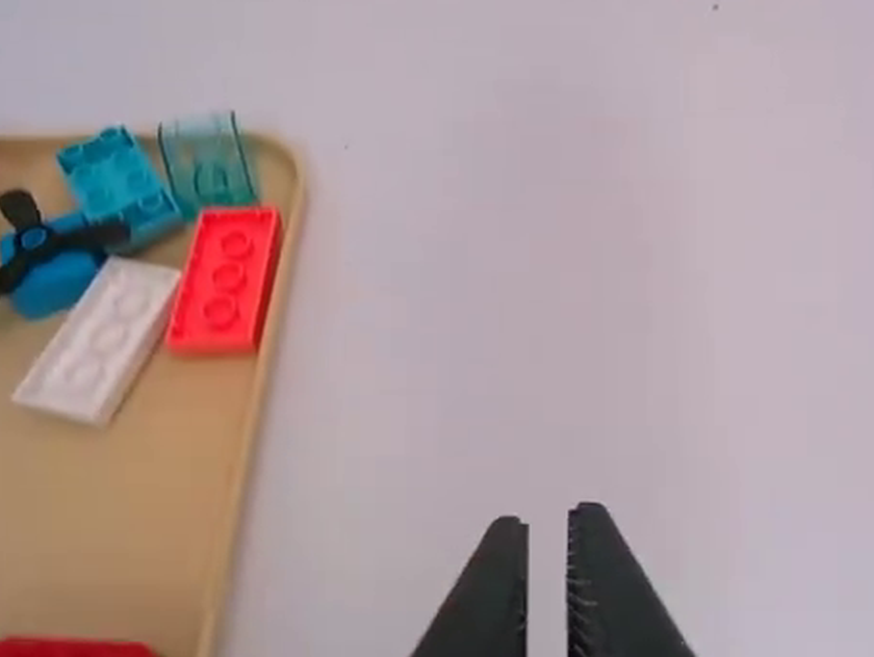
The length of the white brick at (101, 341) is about 2.5in.
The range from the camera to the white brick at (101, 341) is 10.8in.
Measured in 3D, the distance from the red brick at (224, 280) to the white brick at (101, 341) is 1.9in.
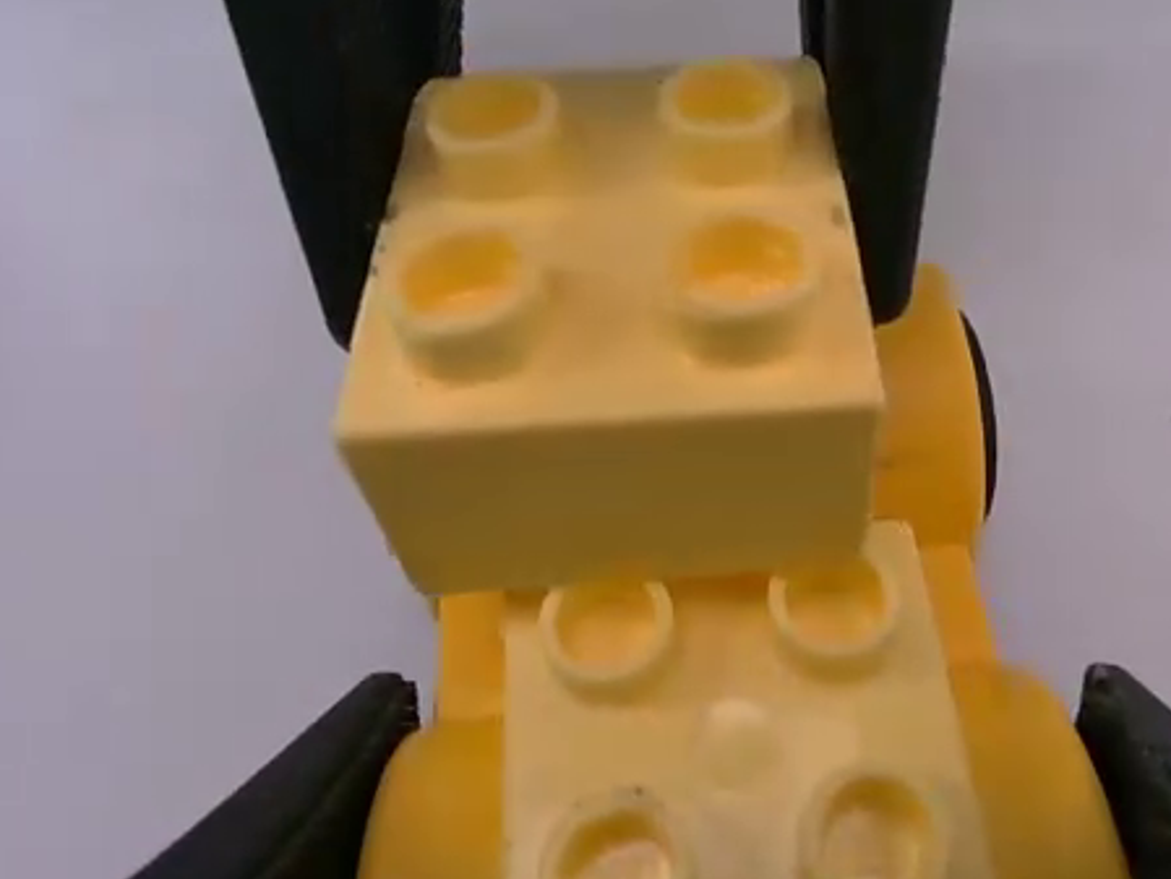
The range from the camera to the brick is 2.6in.
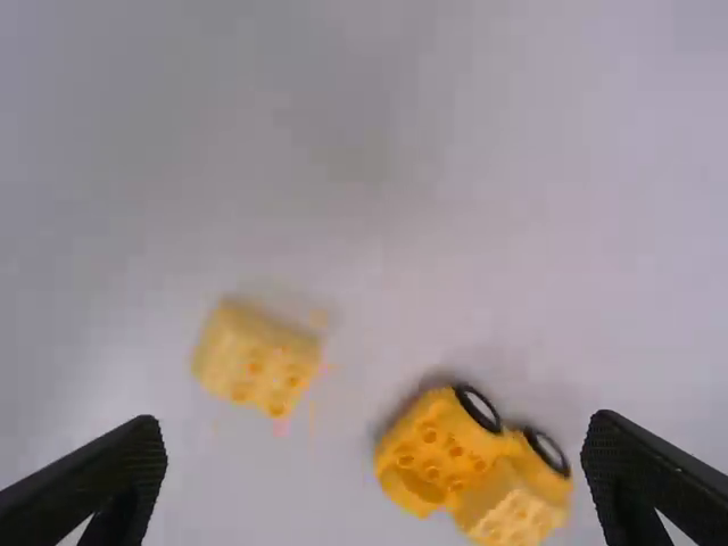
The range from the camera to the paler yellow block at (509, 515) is 7.4in.
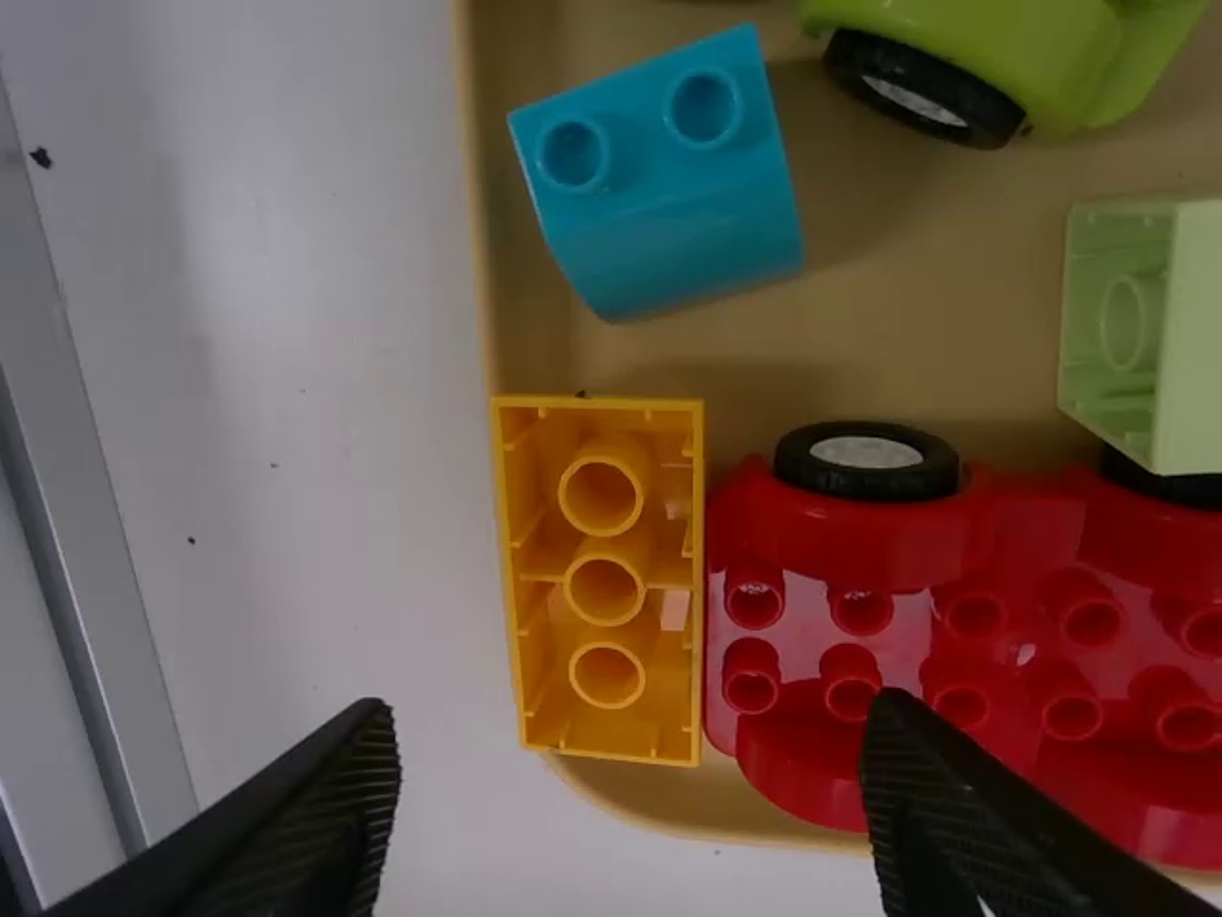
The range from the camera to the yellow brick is 4.9in.
